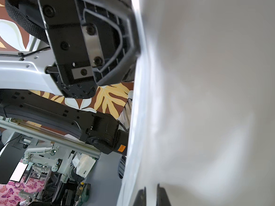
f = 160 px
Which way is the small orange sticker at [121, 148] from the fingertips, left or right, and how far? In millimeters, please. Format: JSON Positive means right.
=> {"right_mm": -83}
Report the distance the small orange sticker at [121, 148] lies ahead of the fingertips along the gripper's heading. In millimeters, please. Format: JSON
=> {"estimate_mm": 296}
